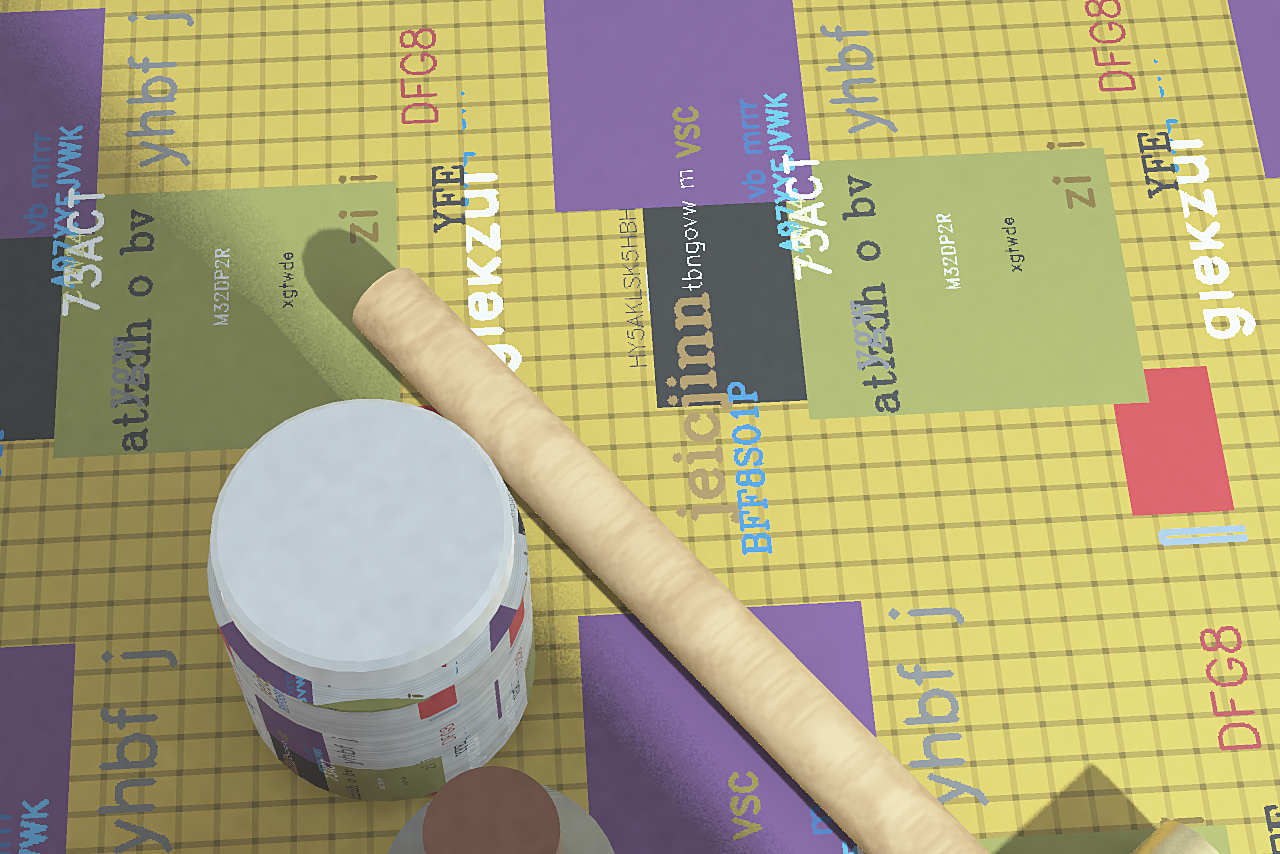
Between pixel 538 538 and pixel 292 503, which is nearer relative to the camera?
pixel 292 503

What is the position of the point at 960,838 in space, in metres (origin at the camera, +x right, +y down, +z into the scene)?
(0.087, 0.112, 0.670)

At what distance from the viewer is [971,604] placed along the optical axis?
72.9 centimetres

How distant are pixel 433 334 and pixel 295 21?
0.147m

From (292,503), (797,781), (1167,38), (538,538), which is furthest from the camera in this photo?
(1167,38)

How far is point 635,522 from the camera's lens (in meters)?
0.712

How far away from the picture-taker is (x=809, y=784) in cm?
68.4

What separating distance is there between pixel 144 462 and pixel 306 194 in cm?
10.6

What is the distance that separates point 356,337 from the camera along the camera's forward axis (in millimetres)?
769

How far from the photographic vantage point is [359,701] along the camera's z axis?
0.629 meters

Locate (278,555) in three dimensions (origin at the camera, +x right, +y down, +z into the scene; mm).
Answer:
(-92, 33, 628)

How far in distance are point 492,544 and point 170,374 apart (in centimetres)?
17.6

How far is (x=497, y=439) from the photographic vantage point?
727 millimetres

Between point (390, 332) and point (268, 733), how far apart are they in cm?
13.3

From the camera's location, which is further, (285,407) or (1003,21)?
(1003,21)

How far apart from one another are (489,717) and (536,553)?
7.6 centimetres

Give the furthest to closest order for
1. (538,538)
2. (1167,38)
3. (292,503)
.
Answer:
(1167,38)
(538,538)
(292,503)

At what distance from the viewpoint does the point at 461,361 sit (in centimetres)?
73.6

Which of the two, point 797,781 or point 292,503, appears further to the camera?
point 797,781

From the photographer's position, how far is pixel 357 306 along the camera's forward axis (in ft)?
2.462

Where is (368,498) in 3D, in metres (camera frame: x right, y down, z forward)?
(-0.070, 0.018, 0.636)

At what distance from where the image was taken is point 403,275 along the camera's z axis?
2.466 feet

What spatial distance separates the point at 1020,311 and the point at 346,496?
0.246 m
